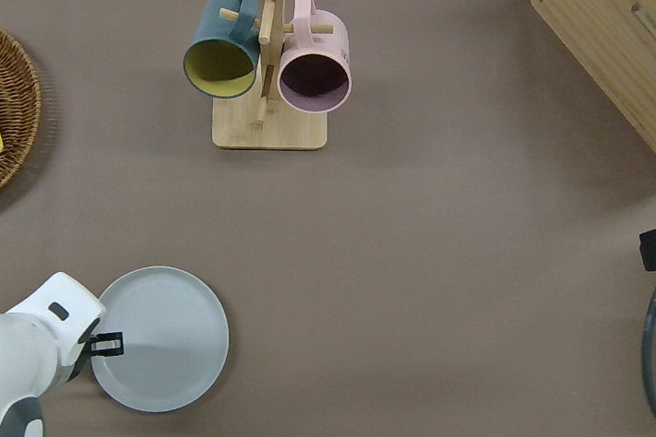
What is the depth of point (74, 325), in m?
0.64
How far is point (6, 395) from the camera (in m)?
0.53
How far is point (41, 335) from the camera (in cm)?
60.6
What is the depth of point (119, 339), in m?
0.75
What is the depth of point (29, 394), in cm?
57.5
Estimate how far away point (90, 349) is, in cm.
72.5
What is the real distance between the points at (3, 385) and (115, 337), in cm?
23.3
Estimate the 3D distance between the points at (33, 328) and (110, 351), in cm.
16.7
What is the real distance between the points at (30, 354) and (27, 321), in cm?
5.4
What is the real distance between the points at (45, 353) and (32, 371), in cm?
3.3
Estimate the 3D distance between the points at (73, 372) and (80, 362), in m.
0.01
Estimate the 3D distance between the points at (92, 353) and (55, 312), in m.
0.11
